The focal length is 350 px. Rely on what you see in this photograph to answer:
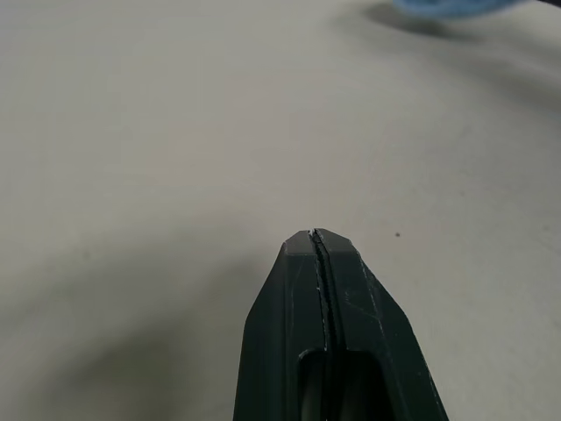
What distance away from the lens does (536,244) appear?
156 millimetres

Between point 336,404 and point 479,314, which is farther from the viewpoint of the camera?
point 479,314

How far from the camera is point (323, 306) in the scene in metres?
0.065

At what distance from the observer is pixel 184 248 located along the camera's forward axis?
0.131 m

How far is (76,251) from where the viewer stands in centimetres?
13.2

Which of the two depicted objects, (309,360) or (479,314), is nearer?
(309,360)

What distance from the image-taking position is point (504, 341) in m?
0.121

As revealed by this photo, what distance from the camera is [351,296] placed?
2.61 inches

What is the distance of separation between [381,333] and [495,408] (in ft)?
0.254

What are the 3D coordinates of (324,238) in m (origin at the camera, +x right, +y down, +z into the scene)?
(0.011, 0.006, 0.086)

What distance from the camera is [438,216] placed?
16.0 cm

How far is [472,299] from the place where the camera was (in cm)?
13.1

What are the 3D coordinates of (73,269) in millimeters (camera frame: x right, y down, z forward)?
(-76, 21, 126)

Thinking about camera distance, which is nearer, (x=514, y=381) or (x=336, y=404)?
(x=336, y=404)

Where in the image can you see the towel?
(456, 8)

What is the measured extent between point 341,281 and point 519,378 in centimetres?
9.0
